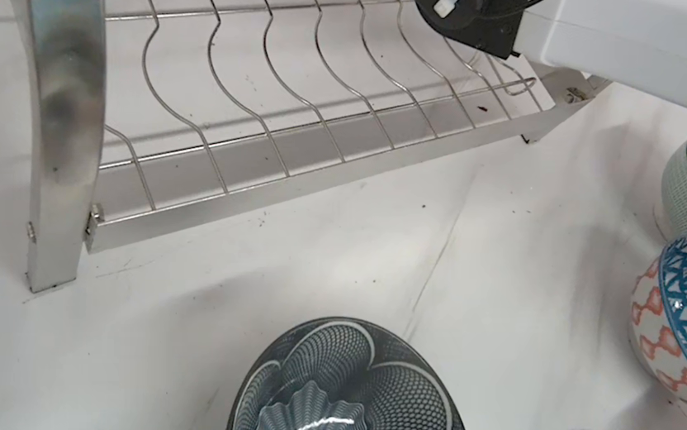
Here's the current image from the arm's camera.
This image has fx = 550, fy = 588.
Going straight from the surface at x=196, y=37 to the surface at x=217, y=282 covers 15.7 cm.
Going straight from the surface at x=29, y=268 to the surface at x=528, y=354 covers 30.3 cm.
Going straight from the surface at x=58, y=125 to the surface at x=52, y=141 covers 0.7 cm.
The range from the camera to the surface at x=217, y=282 is 30.1 cm.
Given the surface at x=52, y=141 and the surface at x=29, y=268, the farther one from the lens is the surface at x=29, y=268.
From the viewpoint of this photo, the surface at x=58, y=125 is 15.6 cm away.
